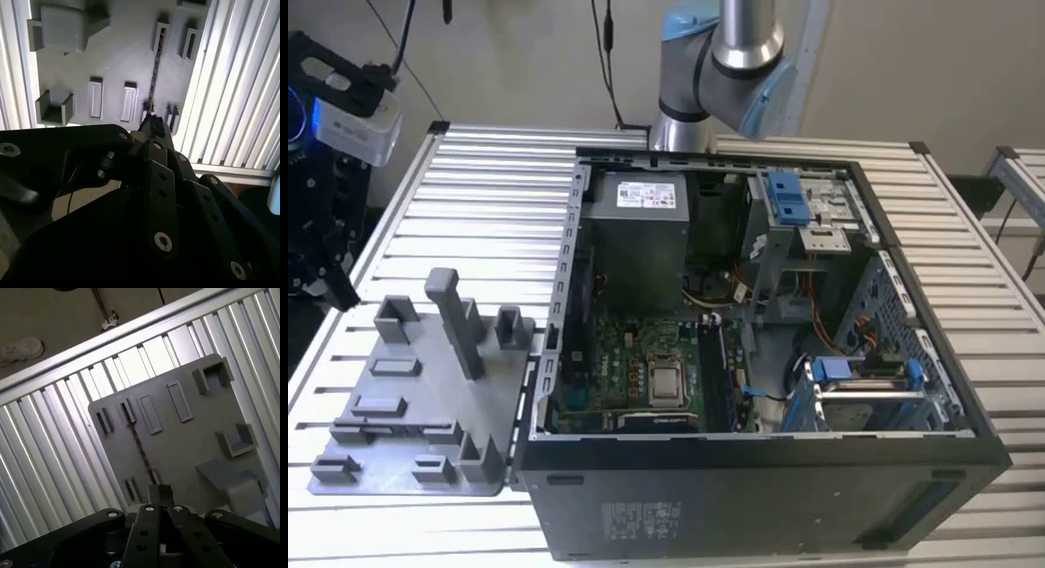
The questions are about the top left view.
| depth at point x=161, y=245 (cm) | 6.2 |
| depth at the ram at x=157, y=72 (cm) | 30.9 |
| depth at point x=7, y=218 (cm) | 6.3 |
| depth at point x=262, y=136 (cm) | 36.9 |
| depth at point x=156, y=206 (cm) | 7.5 |
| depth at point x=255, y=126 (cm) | 35.9 |
